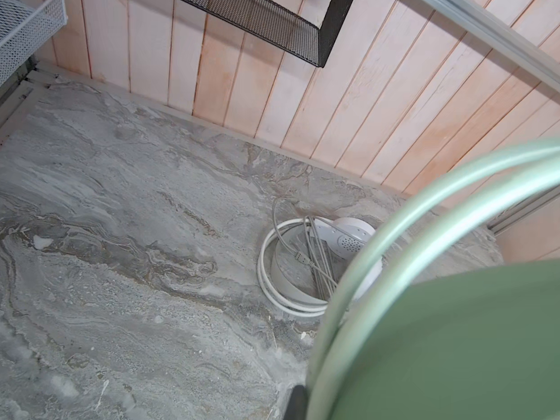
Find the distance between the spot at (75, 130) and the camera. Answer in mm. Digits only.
554
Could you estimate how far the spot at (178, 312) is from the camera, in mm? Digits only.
446
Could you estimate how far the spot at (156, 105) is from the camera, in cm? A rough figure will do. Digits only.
65
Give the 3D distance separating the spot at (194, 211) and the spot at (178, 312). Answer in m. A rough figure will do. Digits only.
0.17
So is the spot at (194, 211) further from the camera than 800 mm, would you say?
Nope
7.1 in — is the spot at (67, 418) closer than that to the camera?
Nope
